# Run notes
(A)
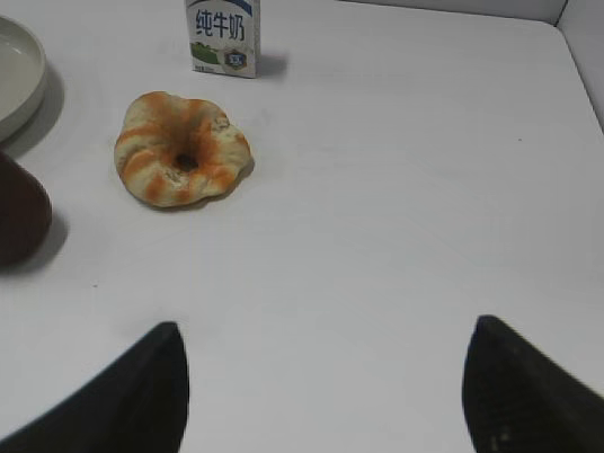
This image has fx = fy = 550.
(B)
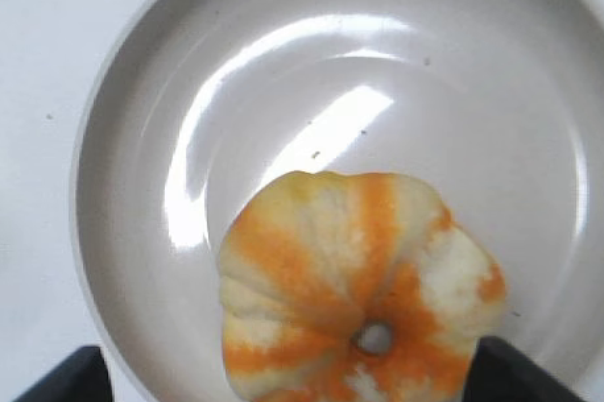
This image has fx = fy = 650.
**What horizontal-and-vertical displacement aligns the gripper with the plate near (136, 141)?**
6.3 centimeters left; 0.4 centimeters up

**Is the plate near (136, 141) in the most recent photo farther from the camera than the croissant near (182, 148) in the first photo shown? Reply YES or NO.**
NO

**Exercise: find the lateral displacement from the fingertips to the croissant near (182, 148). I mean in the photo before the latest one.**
10.7 centimeters left

